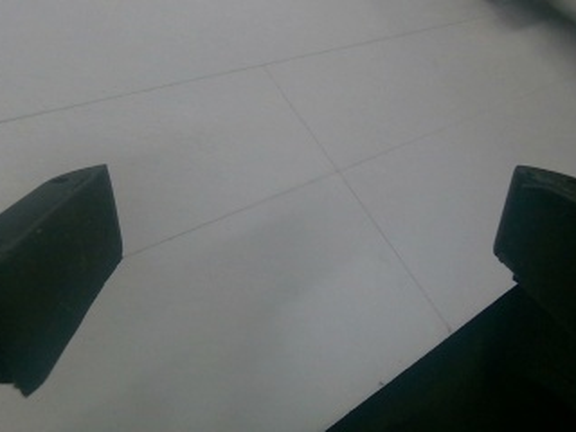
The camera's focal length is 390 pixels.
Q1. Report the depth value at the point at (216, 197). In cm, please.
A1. 20.3 centimeters.

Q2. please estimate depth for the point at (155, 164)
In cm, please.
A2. 20.3 centimeters.

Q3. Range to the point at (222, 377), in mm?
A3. 162 millimeters.

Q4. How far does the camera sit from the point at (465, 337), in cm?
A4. 20.4 centimeters.

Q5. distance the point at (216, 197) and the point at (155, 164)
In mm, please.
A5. 36 millimeters.

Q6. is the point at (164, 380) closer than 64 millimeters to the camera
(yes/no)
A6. No.

